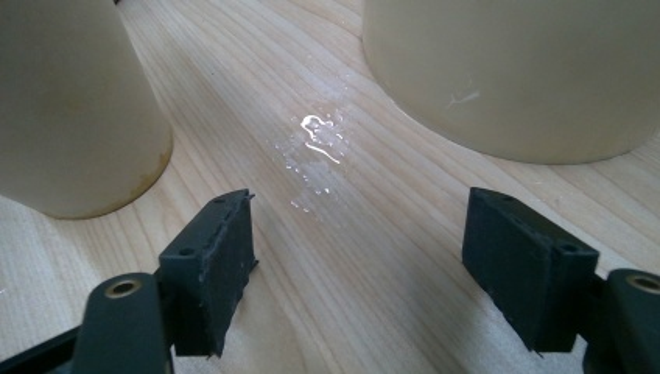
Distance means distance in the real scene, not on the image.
1. Work out how far point [629, 94] is from point [435, 162].
5.7 cm
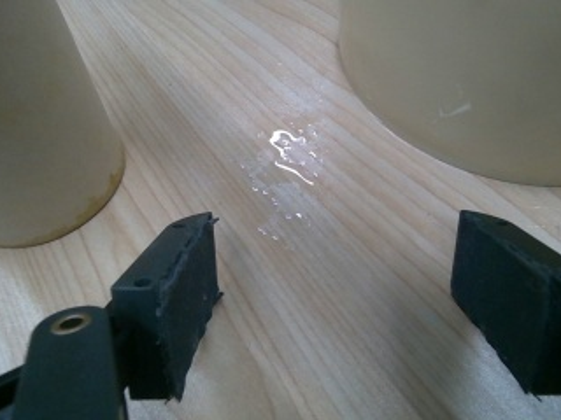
2. Work out how far point [116, 261] is from point [107, 294].
1.0 cm
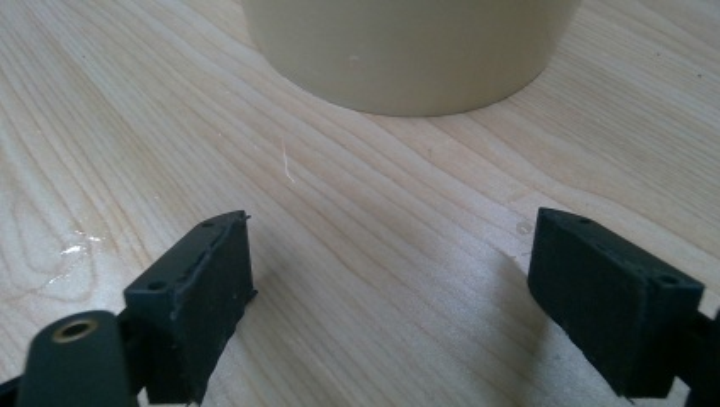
3. Work out how far point [457, 389] is from point [175, 231].
8.9 cm
